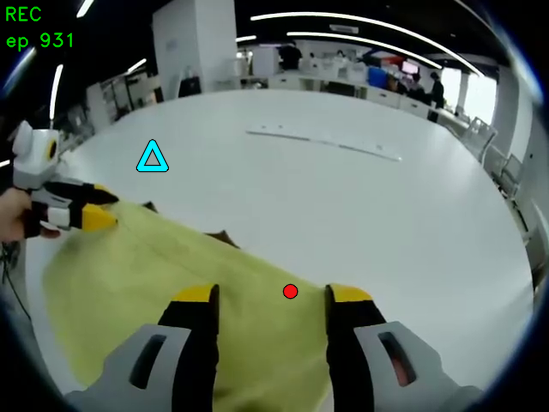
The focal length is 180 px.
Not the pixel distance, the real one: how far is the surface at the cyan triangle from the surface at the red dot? 36.8 centimeters
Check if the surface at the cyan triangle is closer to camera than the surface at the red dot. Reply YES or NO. NO
